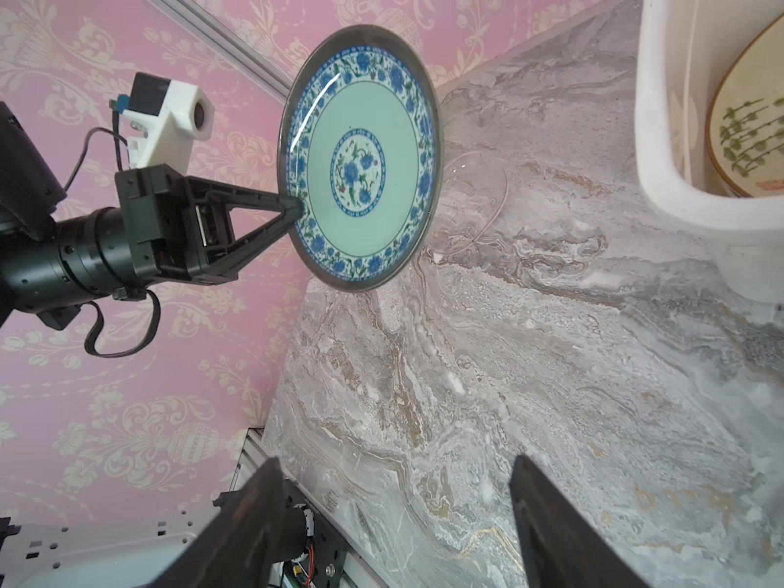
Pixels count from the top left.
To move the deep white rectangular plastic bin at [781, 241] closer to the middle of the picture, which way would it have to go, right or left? left
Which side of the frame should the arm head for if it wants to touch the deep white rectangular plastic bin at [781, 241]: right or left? right
